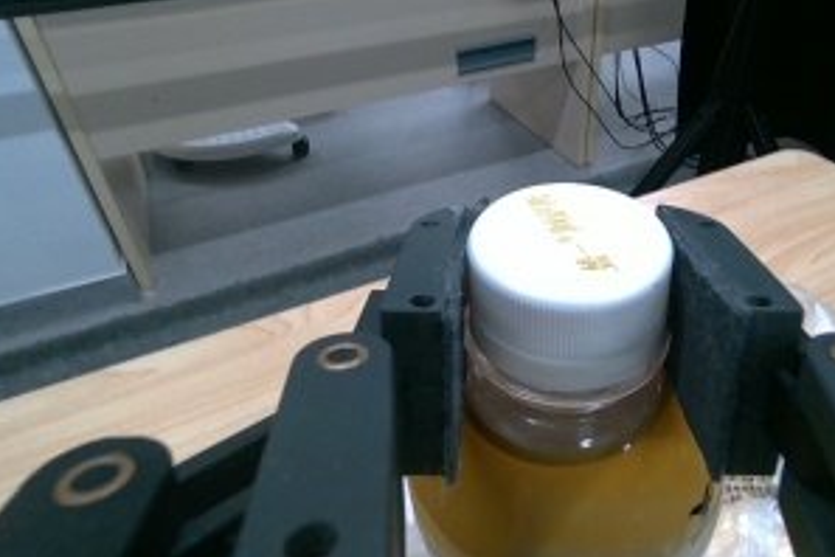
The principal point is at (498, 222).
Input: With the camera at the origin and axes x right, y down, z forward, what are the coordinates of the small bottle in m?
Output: (0.012, 0.037, 0.086)
